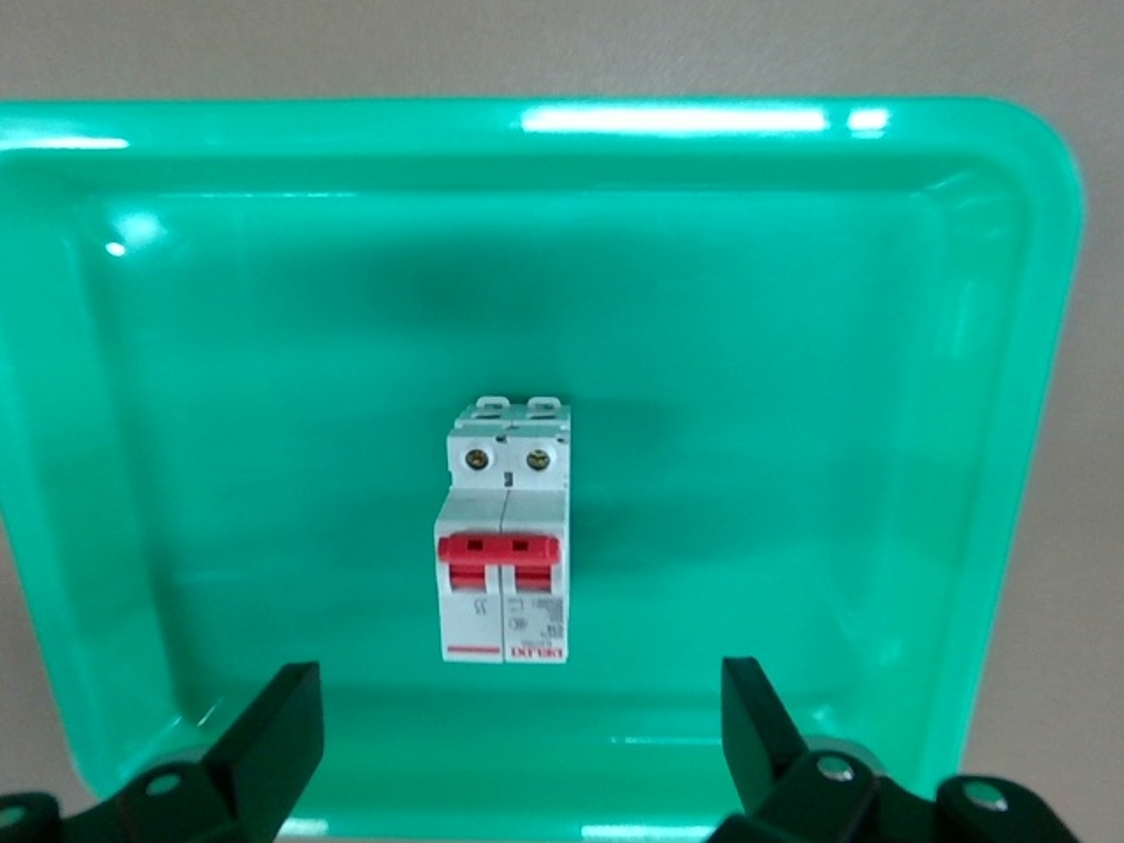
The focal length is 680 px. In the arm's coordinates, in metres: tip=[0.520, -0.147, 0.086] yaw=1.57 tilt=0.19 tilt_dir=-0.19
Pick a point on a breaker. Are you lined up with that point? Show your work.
Breaker: at (501, 534)
Spot straight below the gripper: (529, 612)
Gap right in the picture ≈ -0.007 m
Gap up in the picture ≈ 0.023 m
Picture right, in the arm's axes = (cos(yaw), sin(yaw)) = (cos(1.57), sin(1.57)) = (0.001, 1.000)
Picture up, in the arm's axes = (-sin(yaw), cos(yaw)) = (-1.000, 0.001)
Move = gap right * picture right + gap up * picture up = -0.007 * (0.001, 1.000) + 0.023 * (-1.000, 0.001) = (-0.023, -0.007) m
Goal = tip + move = (0.520, -0.147) + (-0.023, -0.007) = (0.497, -0.154) m
Distance to move = sqrt((-0.023)^2 + (-0.007)^2) = 0.024 m
Lined up (within 0.02 m)? 0.024 >= 0.02, so no
